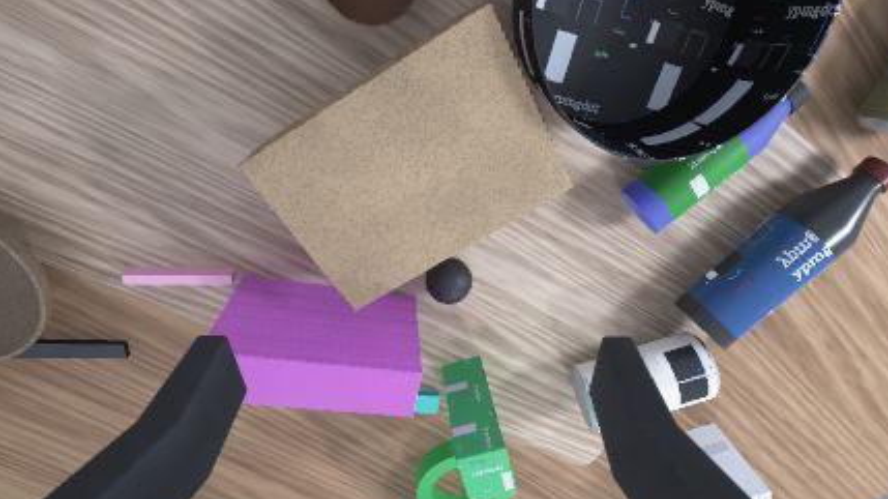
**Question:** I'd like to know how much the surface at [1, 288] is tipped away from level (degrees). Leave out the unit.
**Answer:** 1

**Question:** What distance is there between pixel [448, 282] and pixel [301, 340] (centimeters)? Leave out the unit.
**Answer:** 12.1

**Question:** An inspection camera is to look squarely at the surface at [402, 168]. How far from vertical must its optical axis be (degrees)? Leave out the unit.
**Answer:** 0

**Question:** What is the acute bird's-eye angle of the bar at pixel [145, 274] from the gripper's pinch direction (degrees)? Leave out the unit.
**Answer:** 3

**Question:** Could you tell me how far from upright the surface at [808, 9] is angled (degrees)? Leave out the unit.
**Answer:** 5

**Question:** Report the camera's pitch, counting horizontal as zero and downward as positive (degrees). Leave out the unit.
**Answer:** 66

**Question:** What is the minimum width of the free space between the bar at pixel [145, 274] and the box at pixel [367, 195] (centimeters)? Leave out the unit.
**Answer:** 8.6

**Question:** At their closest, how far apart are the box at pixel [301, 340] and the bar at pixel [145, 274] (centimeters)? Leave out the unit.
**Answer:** 0.6

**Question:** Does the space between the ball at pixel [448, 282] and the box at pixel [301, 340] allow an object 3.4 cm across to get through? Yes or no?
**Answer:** no

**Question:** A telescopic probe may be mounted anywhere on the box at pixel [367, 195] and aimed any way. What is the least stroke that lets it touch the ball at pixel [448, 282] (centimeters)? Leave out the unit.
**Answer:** 2.3

